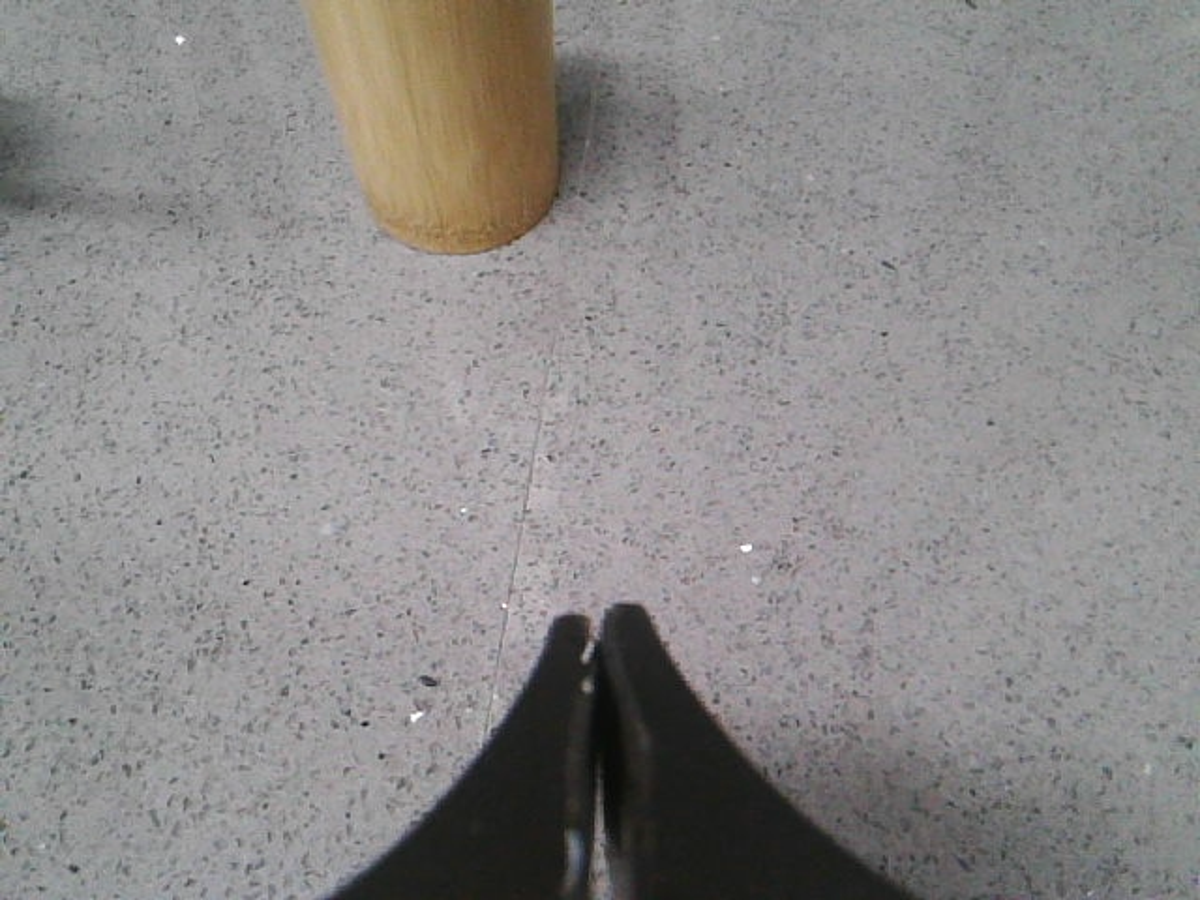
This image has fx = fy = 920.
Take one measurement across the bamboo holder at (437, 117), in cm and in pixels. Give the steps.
True size ≈ 7.7 cm
Edges: (344, 127), (557, 127)
Size in the image = 557 − 344 = 213 px
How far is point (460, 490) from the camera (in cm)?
30.2
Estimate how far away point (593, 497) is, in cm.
30.1
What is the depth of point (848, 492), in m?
0.30
